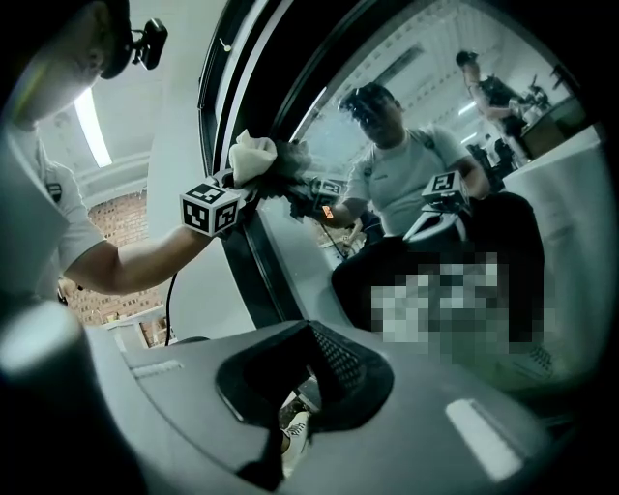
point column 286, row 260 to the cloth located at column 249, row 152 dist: 49.0cm
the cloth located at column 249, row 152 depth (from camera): 23.2cm
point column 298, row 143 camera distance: 34.0cm
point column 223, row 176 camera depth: 27.9cm
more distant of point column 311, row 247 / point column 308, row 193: point column 311, row 247
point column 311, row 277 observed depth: 69.3cm
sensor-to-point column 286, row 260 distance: 65.9cm
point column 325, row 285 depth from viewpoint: 71.6cm
